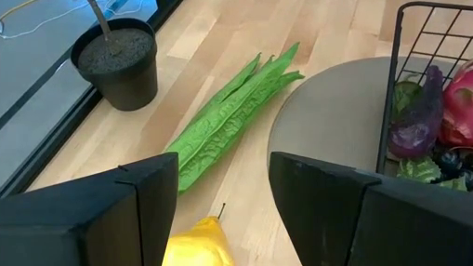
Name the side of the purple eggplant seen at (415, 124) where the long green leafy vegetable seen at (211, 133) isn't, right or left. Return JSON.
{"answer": "right"}
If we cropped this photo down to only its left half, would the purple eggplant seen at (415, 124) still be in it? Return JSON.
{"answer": "no"}
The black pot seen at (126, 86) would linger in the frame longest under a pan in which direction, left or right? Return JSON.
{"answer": "left"}
